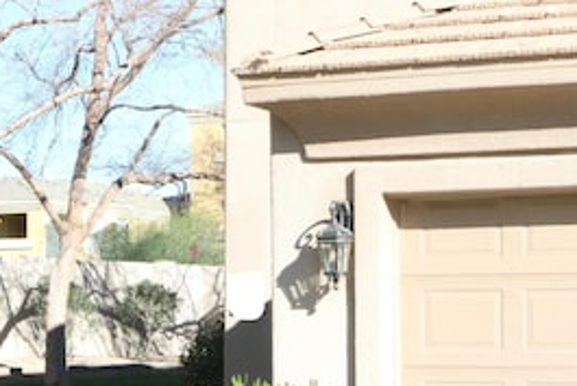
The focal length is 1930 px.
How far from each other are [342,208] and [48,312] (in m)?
20.3

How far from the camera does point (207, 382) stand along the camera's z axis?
2252 centimetres

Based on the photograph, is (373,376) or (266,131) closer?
(373,376)

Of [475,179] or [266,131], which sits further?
[266,131]

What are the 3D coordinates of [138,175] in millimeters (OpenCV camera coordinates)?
(-2660, -309, 34054)

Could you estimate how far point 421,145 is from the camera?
13.1 m

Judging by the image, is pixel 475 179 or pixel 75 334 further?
pixel 75 334

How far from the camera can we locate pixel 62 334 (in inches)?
1241

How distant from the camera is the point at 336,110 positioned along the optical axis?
1333 centimetres

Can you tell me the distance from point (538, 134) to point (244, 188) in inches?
230

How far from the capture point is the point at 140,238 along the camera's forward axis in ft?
218

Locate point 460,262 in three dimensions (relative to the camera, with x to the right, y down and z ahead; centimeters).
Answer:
(117, 47, 1313)

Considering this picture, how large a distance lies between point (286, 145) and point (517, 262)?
74.6 inches

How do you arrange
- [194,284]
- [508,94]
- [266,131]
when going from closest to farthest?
[508,94] → [266,131] → [194,284]

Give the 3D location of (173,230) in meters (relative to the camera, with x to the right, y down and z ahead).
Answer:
(-3.91, 1.25, 65.14)

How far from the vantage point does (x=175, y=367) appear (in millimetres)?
37660

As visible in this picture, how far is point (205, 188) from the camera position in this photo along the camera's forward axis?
2786 inches

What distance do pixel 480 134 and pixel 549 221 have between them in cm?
74

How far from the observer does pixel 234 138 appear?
1828cm

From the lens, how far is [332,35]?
45.8 ft

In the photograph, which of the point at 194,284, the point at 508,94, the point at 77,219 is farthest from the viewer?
the point at 194,284

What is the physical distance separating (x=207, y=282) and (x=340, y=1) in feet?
86.9

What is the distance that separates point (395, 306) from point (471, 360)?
25.7 inches
